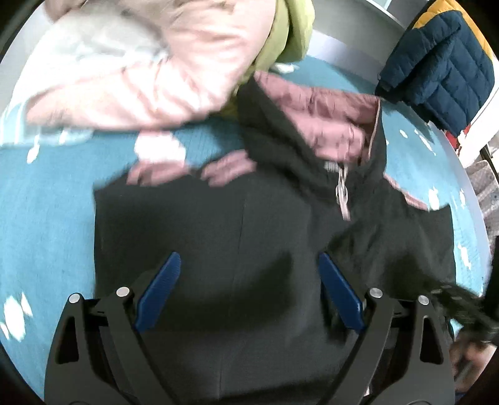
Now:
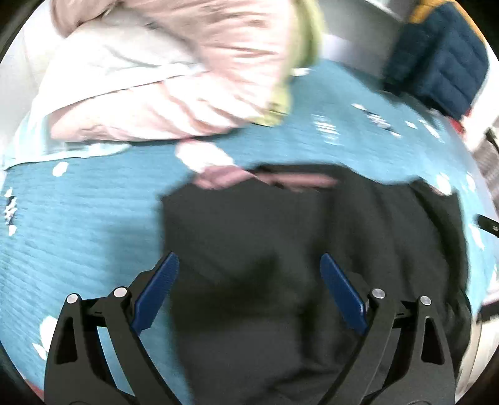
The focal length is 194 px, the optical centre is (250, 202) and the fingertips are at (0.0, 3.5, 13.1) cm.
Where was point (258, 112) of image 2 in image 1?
[212, 102]
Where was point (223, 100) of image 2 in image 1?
[179, 88]
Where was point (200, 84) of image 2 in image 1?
[160, 71]
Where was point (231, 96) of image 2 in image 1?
[187, 84]
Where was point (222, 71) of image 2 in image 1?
[181, 57]
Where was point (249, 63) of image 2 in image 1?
[208, 49]
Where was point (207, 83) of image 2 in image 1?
[166, 70]
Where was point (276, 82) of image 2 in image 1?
[235, 69]
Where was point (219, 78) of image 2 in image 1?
[178, 65]
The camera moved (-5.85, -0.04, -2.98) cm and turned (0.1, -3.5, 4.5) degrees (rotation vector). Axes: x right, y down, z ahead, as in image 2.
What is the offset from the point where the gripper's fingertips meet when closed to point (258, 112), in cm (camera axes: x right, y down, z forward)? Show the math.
Same point in image 1: (212, 102)
Lens distortion: too large to triangulate
Depth by eye ≈ 29.0 cm
Right of the camera ≈ 1.2 cm
Down from the camera ≈ -14.6 cm
Offset = (right, down, depth) − fingertips = (1.2, -14.6, 29.0) − (0.0, 3.5, 13.1) = (1.2, -18.1, 15.9) cm
Would closing now pinch that exact spot? no
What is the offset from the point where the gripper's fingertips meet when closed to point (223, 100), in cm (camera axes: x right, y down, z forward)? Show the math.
Same point in image 1: (179, 88)
Lens distortion: too large to triangulate
Depth by eye ≈ 26.2 cm
Right of the camera ≈ -4.2 cm
Down from the camera ≈ -15.5 cm
Offset = (right, down, depth) − fingertips = (-4.2, -15.5, 26.2) − (0.0, 3.5, 13.1) = (-4.2, -19.0, 13.1) cm
Would closing now pinch that exact spot? no
